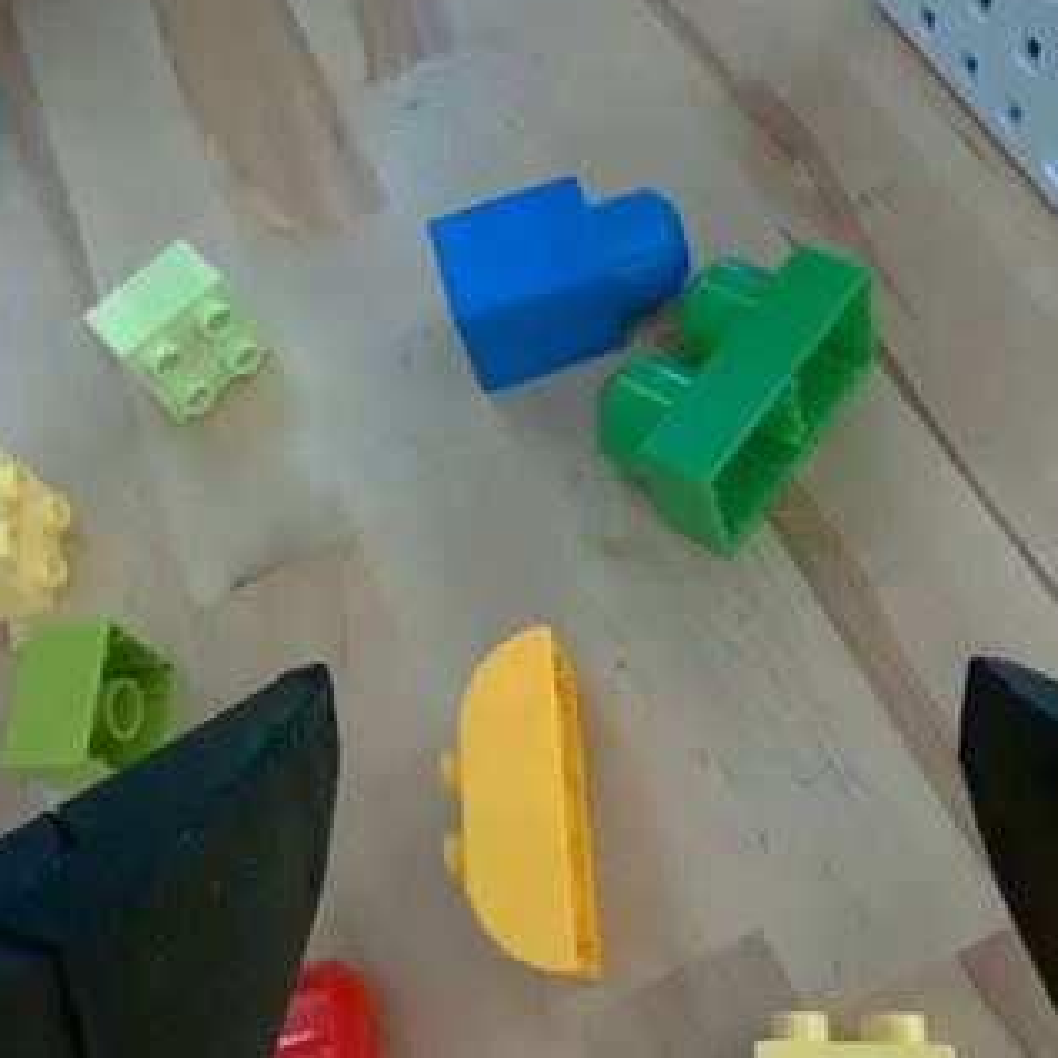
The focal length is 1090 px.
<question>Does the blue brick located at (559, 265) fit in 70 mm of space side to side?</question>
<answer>Yes.</answer>
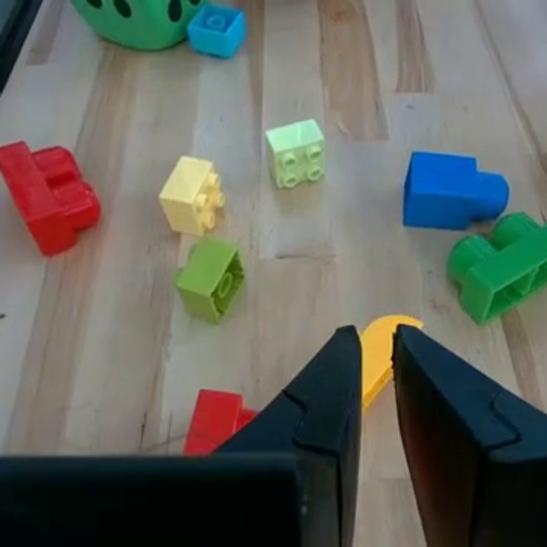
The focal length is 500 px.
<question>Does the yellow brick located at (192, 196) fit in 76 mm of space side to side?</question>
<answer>Yes.</answer>
